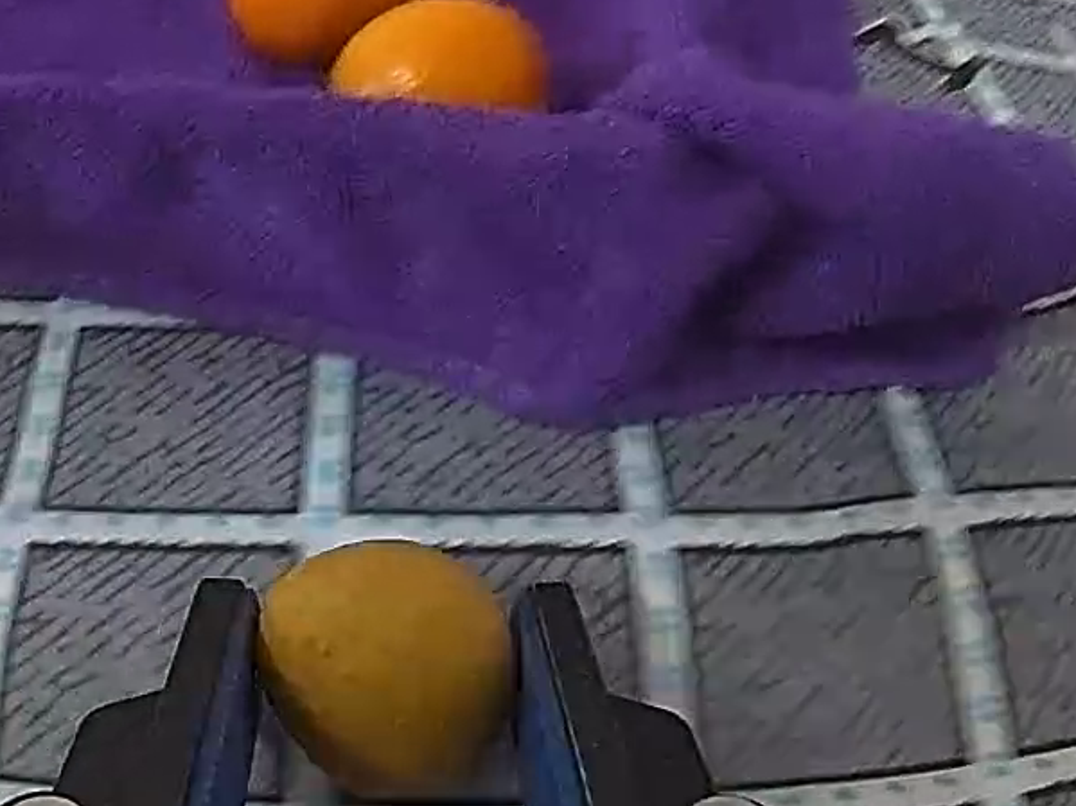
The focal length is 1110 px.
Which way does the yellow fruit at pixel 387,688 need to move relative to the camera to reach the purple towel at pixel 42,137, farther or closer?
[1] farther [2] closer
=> [1]
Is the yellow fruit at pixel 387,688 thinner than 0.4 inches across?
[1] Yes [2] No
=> [2]
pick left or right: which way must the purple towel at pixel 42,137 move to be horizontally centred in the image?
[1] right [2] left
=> [1]
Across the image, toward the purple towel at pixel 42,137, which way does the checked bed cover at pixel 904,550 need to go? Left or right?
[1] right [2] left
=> [2]
